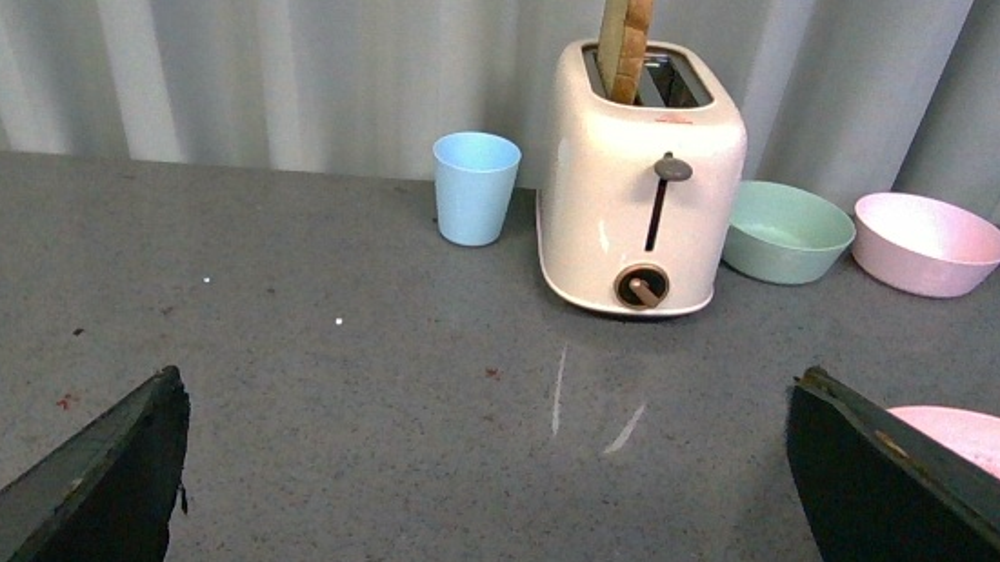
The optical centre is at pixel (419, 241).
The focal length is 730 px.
1. quick one: x, y, z of the toaster from the camera in cm? axes x forward, y right, z up.
(50.4, 15.0, 2.9)
